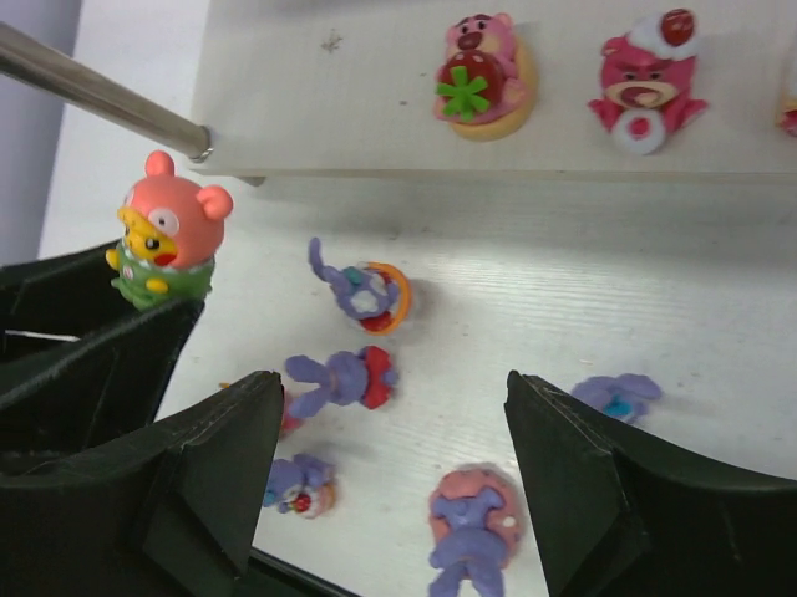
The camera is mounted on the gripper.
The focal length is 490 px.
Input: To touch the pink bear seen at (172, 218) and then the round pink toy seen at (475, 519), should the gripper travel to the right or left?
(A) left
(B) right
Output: (B)
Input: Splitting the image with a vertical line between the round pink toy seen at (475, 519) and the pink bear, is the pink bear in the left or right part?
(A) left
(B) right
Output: (A)
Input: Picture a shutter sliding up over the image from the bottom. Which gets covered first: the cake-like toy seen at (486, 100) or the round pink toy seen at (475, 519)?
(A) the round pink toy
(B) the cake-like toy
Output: (A)
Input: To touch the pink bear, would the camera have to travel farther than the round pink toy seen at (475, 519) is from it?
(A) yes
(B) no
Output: (B)
